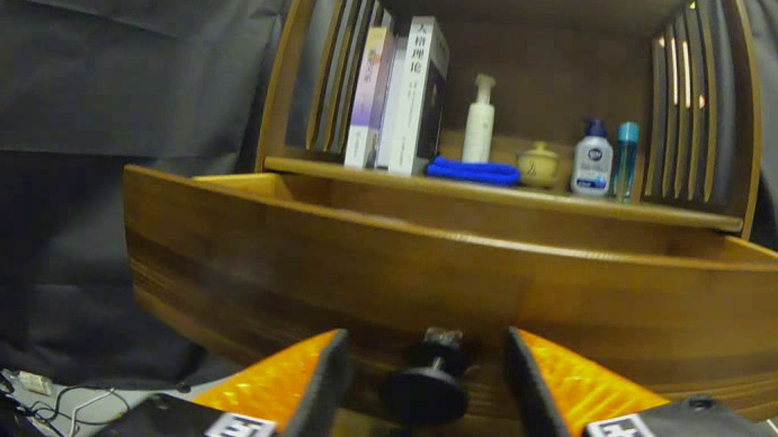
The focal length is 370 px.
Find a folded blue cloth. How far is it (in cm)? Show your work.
Position in the image: (473, 171)
Edges: (426, 167), (519, 176)
Size in the image = √((519 − 426)² + (176 − 167)²) = 93 px
Physical size ≈ 13.6 cm
Distance = focal length × physical size / size in the image = 370 × 13.6 / 93 = 54.1 cm
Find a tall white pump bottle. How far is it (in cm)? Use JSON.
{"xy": [480, 121], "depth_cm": 58.5}
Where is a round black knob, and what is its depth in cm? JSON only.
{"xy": [428, 388], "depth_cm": 11.5}
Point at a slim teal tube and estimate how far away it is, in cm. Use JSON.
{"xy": [625, 160], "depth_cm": 55.0}
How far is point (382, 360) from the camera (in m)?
0.152
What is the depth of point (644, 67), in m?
0.611
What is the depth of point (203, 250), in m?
0.166
